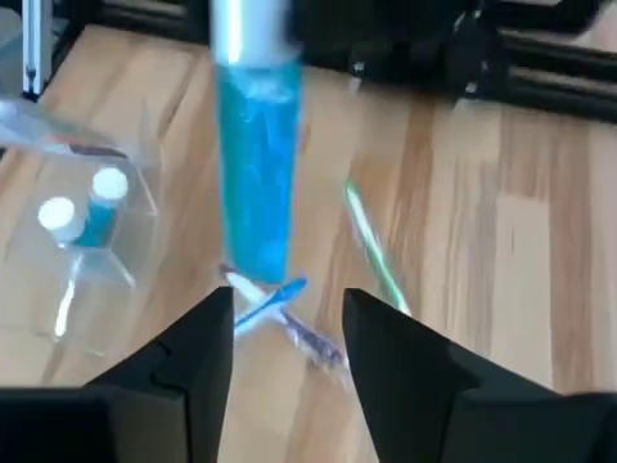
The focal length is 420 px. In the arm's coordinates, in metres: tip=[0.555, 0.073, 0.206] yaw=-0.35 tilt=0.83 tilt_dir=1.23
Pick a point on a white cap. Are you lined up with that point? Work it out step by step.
White cap: pixel (59, 220)
Where the gripper would land if it went straight down: (266, 394)
Offset right in the picture ~ -0.130 m
Offset up in the picture ~ 0.092 m
Picture right, in the arm's axes = (cos(yaw), sin(yaw)) = (cos(-0.35), sin(-0.35)) = (0.939, -0.343)
Picture up, in the arm's axes = (-sin(yaw), cos(yaw)) = (0.343, 0.939)
Move = offset right * picture right + offset up * picture up = -0.130 * (0.939, -0.343) + 0.092 * (0.343, 0.939) = (-0.091, 0.131) m
New position = tip + move = (0.555, 0.073) + (-0.091, 0.131) = (0.464, 0.204) m
Distance to move = sqrt((-0.091)**2 + 0.131**2) = 0.160 m
Lined up (within 0.02 m)? 0.160 >= 0.02, so no
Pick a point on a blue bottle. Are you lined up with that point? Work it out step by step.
Blue bottle: pixel (253, 52)
Where the gripper would land if it went straight down: (266, 394)
Offset right in the picture ~ -0.009 m
Offset up in the picture ~ 0.050 m
Picture right, in the arm's axes = (cos(yaw), sin(yaw)) = (cos(-0.35), sin(-0.35)) = (0.939, -0.343)
Picture up, in the arm's axes = (-sin(yaw), cos(yaw)) = (0.343, 0.939)
Move = offset right * picture right + offset up * picture up = -0.009 * (0.939, -0.343) + 0.050 * (0.343, 0.939) = (0.009, 0.050) m
New position = tip + move = (0.555, 0.073) + (0.009, 0.050) = (0.564, 0.123) m
Distance to move = sqrt(0.009**2 + 0.050**2) = 0.051 m
Lined up (within 0.02 m)? 0.051 >= 0.02, so no
